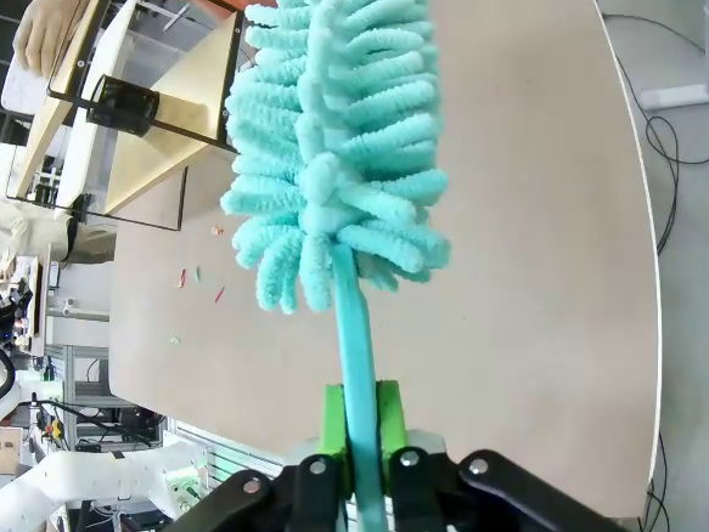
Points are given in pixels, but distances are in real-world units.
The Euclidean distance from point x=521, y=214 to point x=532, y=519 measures 34.9cm.
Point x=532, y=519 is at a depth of 7.9cm.
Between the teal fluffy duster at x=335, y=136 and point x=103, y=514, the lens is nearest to the teal fluffy duster at x=335, y=136.
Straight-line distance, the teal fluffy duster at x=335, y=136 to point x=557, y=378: 31.6cm.
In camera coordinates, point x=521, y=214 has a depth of 39.1cm.
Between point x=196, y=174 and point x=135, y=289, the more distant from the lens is point x=135, y=289.
